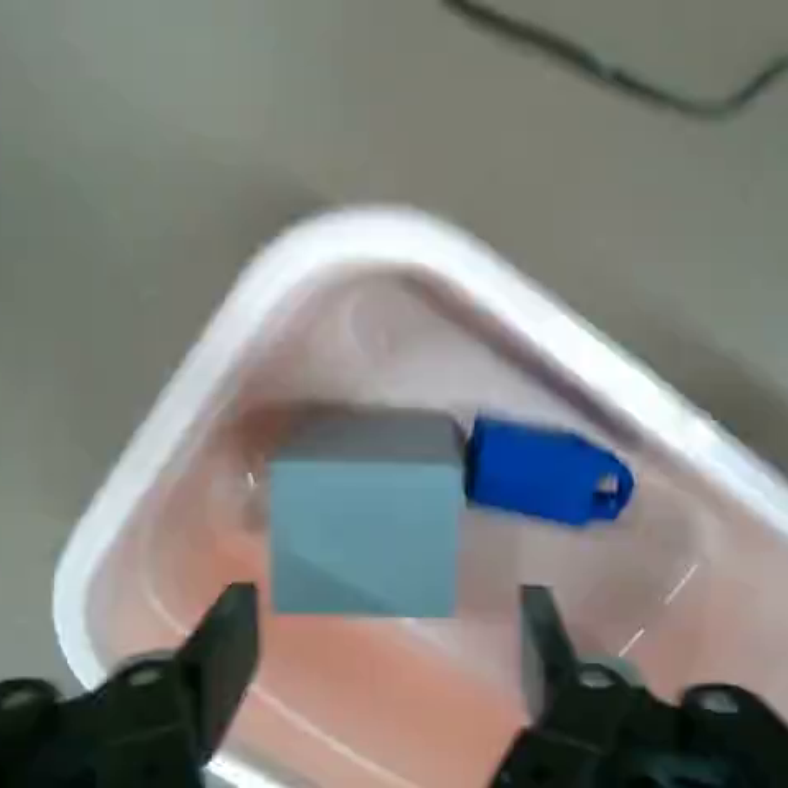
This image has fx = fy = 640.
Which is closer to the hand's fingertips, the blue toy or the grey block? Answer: That would be the grey block.
